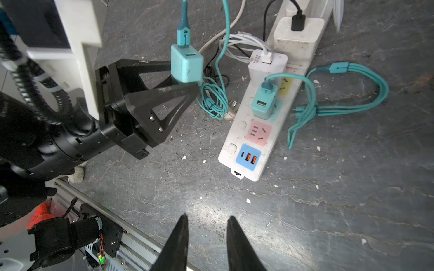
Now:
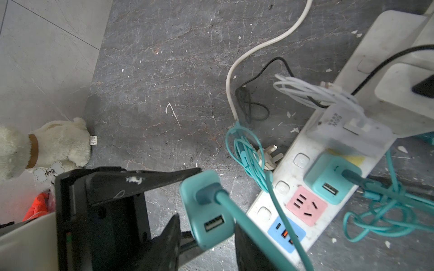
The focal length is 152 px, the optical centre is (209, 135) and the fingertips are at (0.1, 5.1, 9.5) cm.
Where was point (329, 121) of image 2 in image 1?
[254, 60]
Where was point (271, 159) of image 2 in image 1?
[233, 110]
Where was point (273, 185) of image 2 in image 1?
[235, 124]
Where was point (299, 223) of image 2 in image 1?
[256, 146]
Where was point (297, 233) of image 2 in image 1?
[255, 154]
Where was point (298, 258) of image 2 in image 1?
[258, 172]
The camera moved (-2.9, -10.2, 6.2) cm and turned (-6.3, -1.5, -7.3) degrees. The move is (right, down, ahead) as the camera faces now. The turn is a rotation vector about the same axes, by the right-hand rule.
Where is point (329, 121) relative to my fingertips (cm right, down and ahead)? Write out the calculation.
In image 1: (254, 60)
Lens distortion: small, but non-square pixels can throw off triangulation
Depth by eye ~ 14.1 cm
Right of the camera ~ 11.3 cm
Down from the camera ~ -1.2 cm
From the fingertips = (right, down, depth) - fingertips = (11.3, -1.2, 14.1) - (0.1, 5.1, 9.5) = (11.2, -6.3, 4.6) cm
Would closing now pinch that exact spot? no
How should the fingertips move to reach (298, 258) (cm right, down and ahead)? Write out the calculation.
In image 1: (258, 172)
Lens distortion: small
Without the rotation = (258, 172) rotated by (6.3, 1.5, 7.3) degrees = (257, 161)
Disparity in y = 161 - 258 = -97 px
Pixels from centre = 161 - 135 = 26 px
Depth = (focal length * move down - pixels from centre * move ahead) / disparity = (152 * (-10.2) - 26 * 6.2) / (-97) = (-1550.4 - 161.2) / (-97) = -1711.6 / (-97) = 17.6 cm
Right of the camera ~ 10.5 cm
Down from the camera ~ 13.3 cm
From the fingertips = (right, down, depth) - fingertips = (10.5, 13.3, 17.6) - (0.1, 5.1, 9.5) = (10.4, 8.2, 8.1) cm
Would closing now pinch that exact spot? no
